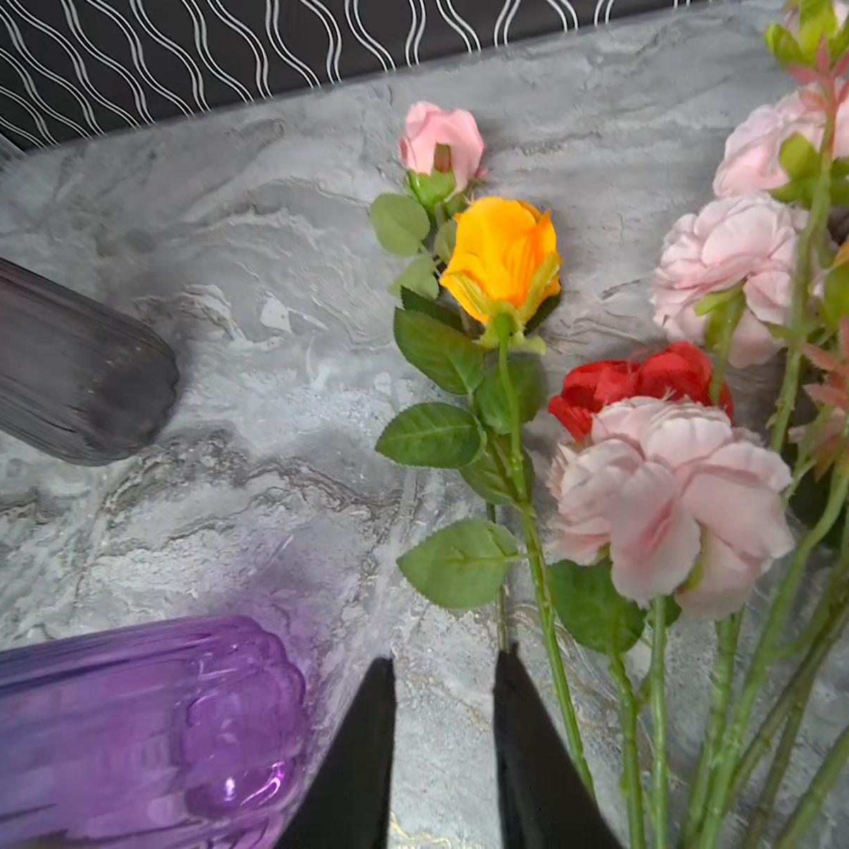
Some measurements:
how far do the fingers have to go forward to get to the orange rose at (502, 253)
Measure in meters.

About 0.196 meters, forward only.

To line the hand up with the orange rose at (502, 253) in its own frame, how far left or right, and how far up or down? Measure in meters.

It's 0.026 meters to the right and 0.048 meters up.

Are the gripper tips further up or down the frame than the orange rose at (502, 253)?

The gripper tips are further down in the frame.

